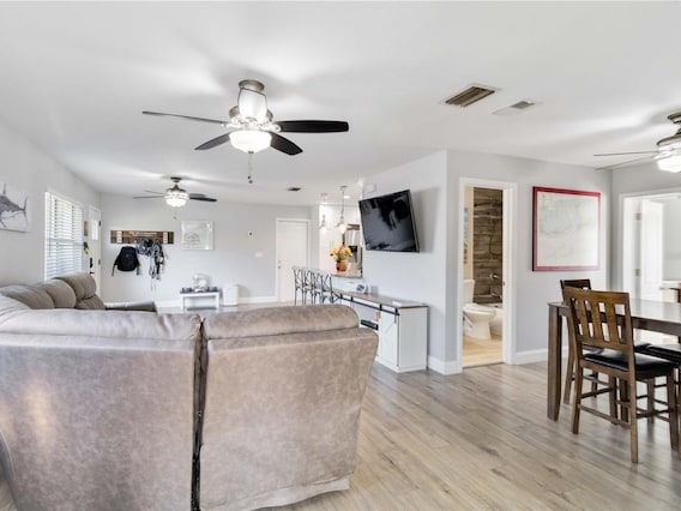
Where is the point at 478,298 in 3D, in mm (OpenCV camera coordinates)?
(2638, 815, 7184)

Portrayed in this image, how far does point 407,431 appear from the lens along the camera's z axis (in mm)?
2732

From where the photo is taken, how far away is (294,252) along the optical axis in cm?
905

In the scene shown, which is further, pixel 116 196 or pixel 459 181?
pixel 116 196

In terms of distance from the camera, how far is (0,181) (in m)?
2.92

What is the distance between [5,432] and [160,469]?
0.69m

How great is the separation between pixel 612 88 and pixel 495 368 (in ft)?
9.68

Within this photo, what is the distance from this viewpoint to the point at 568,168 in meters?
4.80

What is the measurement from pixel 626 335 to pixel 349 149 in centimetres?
283

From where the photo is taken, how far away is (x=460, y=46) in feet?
6.55

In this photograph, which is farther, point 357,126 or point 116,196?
point 116,196

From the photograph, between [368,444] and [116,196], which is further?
[116,196]

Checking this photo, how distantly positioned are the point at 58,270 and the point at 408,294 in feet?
14.9

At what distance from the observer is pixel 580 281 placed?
358 cm

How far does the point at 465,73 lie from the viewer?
2.31 meters

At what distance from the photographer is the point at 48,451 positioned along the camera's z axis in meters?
1.57

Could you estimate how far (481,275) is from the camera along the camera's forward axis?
23.8 feet

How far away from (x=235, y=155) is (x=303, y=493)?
3.50 m

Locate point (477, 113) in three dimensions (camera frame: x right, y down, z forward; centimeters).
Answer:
(108, -112, 297)

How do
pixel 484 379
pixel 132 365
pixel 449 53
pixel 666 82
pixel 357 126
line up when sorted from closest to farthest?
pixel 132 365
pixel 449 53
pixel 666 82
pixel 357 126
pixel 484 379

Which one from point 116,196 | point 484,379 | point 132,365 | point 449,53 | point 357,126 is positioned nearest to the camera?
point 132,365

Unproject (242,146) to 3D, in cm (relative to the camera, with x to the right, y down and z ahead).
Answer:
(-64, -70, 237)

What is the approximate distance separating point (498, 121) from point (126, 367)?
10.5ft
